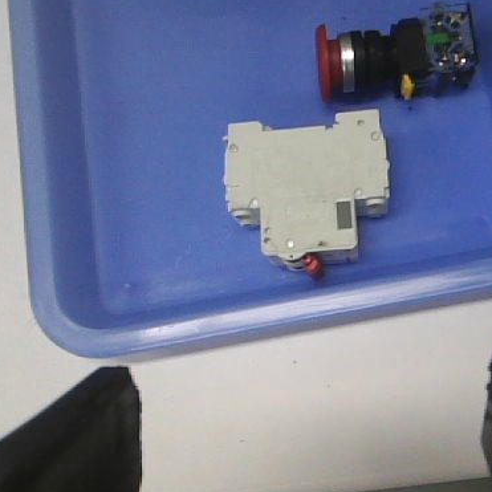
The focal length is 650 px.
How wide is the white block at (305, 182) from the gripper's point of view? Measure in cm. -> around 7.6 cm
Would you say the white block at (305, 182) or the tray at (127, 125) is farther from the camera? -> the tray
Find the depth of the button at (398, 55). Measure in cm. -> around 31.9 cm
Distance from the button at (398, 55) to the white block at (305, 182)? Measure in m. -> around 0.080 m
